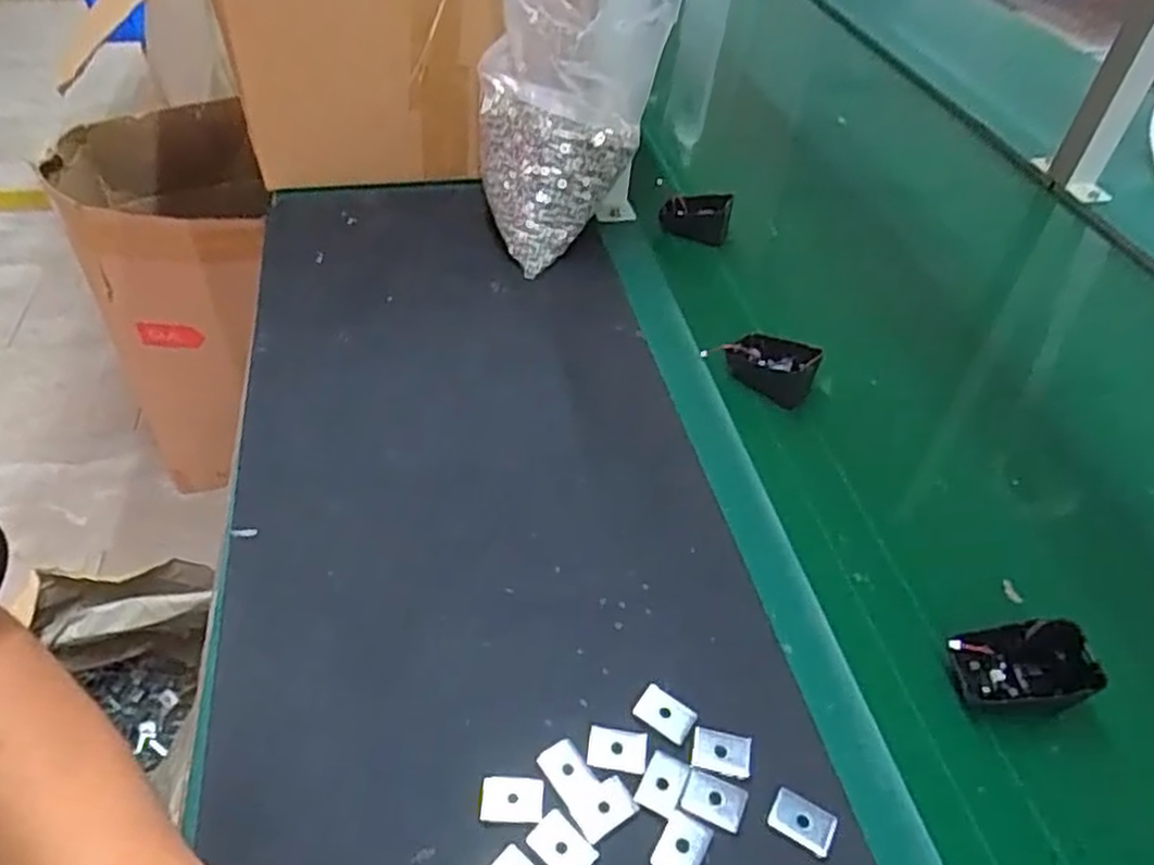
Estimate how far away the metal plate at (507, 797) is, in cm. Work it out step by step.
Endpoints: (480, 800), (543, 800)
True size ≈ 2.9 cm
Apparent size = 543 - 480 = 63 px
Focal length ≈ 790 px
Distance = focal length * true size / apparent size = 790 * 2.9 / 63 = 36.4 cm
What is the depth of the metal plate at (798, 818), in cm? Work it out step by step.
Endpoints: (771, 805), (833, 841)
True size ≈ 3.3 cm
Apparent size = sqrt((833 - 771)^2 + (841 - 805)^2) = 72 px
Distance = focal length * true size / apparent size = 790 * 3.3 / 72 = 36.2 cm
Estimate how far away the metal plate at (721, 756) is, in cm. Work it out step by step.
Endpoints: (692, 747), (750, 761)
True size ≈ 3.0 cm
Apparent size = sqrt((750 - 692)^2 + (761 - 747)^2) = 60 px
Distance = focal length * true size / apparent size = 790 * 3.0 / 60 = 39.5 cm
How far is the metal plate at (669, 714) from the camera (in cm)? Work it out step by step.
Endpoints: (640, 696), (690, 731)
True size ≈ 3.1 cm
Apparent size = sqrt((690 - 640)^2 + (731 - 696)^2) = 61 px
Distance = focal length * true size / apparent size = 790 * 3.1 / 61 = 40.1 cm
